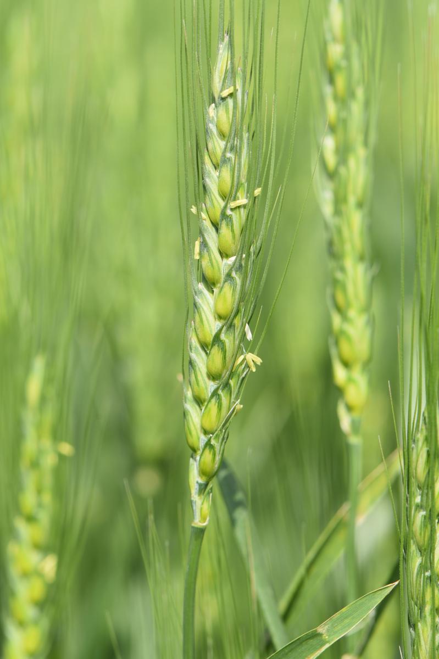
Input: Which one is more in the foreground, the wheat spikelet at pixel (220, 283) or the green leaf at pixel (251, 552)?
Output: I'd say the wheat spikelet.
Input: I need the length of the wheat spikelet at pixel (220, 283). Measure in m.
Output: Around 0.092 meters long.
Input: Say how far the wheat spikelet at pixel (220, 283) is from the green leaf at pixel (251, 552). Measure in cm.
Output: That's roughly 6.9 centimeters.
